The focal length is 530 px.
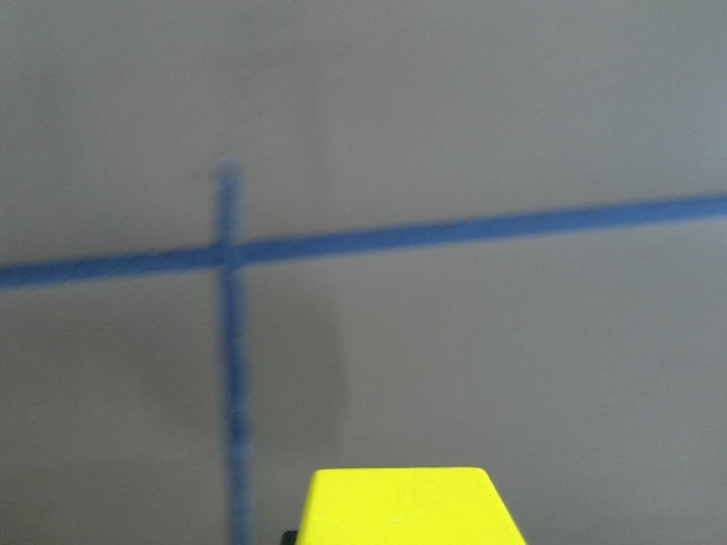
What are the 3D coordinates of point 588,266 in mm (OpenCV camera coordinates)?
(92, -4, 217)

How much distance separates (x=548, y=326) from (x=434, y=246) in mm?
57

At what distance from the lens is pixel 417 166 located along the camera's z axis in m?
0.216

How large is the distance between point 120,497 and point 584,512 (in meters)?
0.190

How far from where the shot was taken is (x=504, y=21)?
21.5cm

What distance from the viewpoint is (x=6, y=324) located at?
0.213 metres

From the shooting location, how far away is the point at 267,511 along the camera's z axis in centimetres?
21.5

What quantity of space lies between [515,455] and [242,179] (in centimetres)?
15.8

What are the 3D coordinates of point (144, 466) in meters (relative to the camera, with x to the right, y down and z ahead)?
(-0.089, 0.077, 0.214)

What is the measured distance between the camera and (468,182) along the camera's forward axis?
0.709ft

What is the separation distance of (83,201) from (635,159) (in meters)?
0.226

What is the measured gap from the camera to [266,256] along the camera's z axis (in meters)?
0.215

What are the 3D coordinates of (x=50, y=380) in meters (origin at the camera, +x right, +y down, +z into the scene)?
(-0.127, 0.043, 0.214)

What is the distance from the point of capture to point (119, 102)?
0.698 feet

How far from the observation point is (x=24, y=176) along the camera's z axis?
0.213 metres

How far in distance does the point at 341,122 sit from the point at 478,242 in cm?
7.4

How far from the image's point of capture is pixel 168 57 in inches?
8.35

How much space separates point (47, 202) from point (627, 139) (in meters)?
0.238
